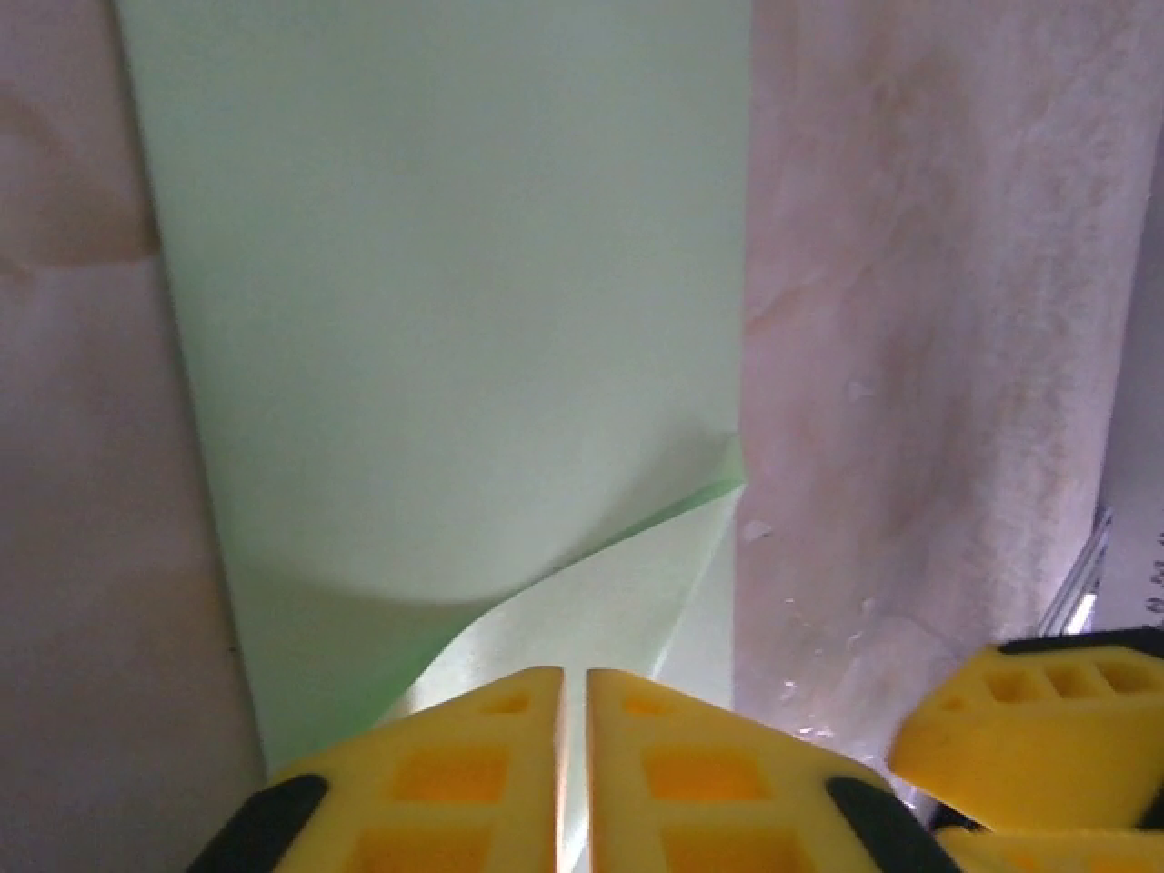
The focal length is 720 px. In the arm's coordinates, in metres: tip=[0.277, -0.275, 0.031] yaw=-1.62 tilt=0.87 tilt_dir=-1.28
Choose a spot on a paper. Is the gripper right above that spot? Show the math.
Paper: pixel (455, 219)
Spot straight below the gripper: (496, 663)
Offset right in the image ≈ -0.007 m
Offset up in the image ≈ 0.062 m
Image right, in the arm's axes = (cos(yaw), sin(yaw)) = (cos(-1.62), sin(-1.62)) = (-0.049, -0.999)
Image up, in the arm's axes = (-sin(yaw), cos(yaw)) = (0.999, -0.049)
Move = offset right · image right + offset up · image up = -0.007 · (-0.049, -0.999) + 0.062 · (0.999, -0.049) = (0.062, 0.004) m
New position = tip + move = (0.277, -0.275) + (0.062, 0.004) = (0.339, -0.271) m
Length of the move = √(0.062² + 0.004²) = 0.062 m
Lined up (within 0.02 m)? 0.062 ≥ 0.02, so no
